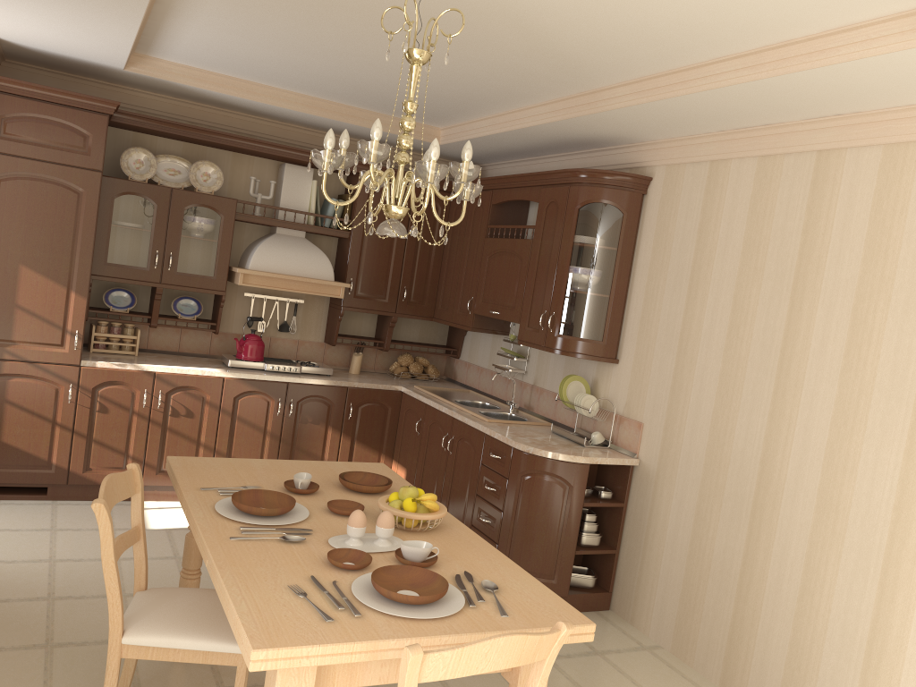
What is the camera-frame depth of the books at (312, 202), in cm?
549.7
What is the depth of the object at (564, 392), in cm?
451.4
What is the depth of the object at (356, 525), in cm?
239.8
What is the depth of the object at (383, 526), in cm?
243.1
